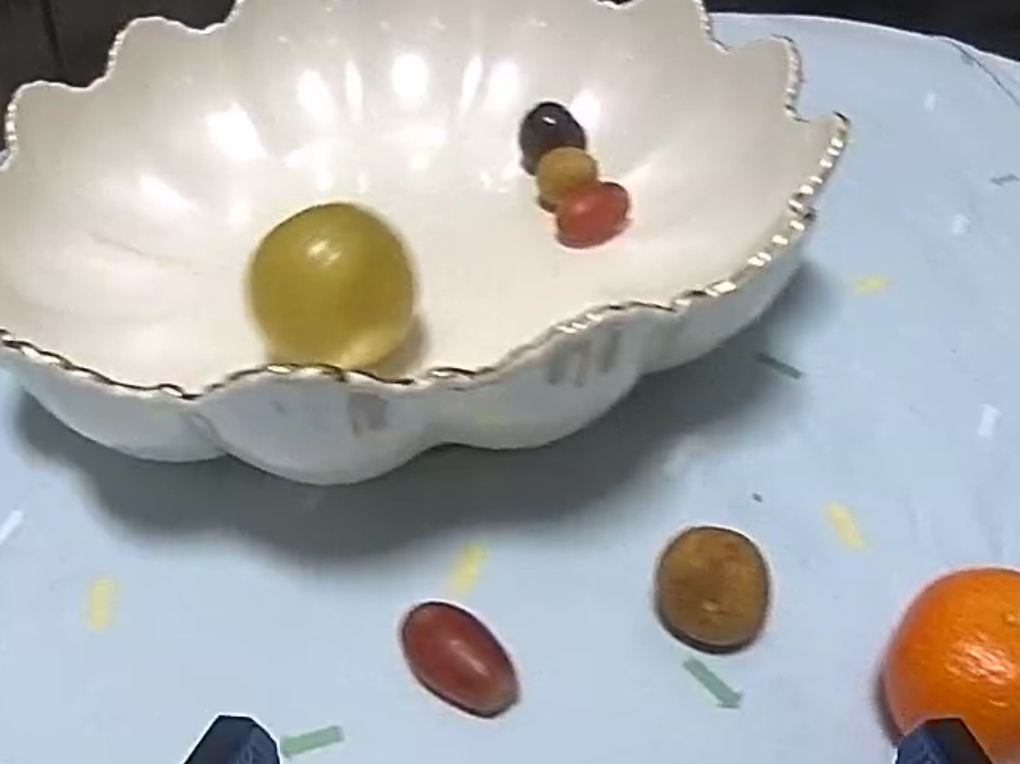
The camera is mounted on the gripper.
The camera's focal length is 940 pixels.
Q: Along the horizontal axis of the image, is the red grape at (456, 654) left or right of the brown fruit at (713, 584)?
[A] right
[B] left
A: B
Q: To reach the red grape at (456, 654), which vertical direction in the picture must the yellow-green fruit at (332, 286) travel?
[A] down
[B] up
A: A
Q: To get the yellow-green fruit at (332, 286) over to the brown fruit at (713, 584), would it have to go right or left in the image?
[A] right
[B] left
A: A
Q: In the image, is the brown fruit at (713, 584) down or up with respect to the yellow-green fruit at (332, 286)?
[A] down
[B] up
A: A
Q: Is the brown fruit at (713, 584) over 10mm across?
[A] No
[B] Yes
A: B
